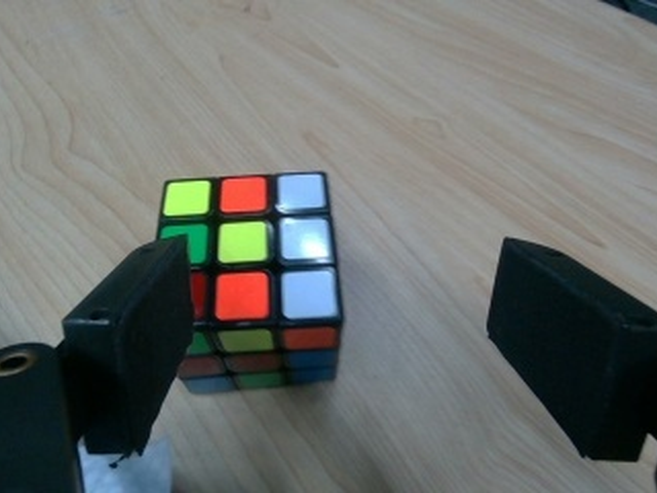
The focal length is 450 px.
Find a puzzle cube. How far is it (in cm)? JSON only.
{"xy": [259, 278], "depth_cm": 12.8}
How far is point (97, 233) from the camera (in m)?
0.21
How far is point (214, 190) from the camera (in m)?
0.15
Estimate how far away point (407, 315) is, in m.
0.18
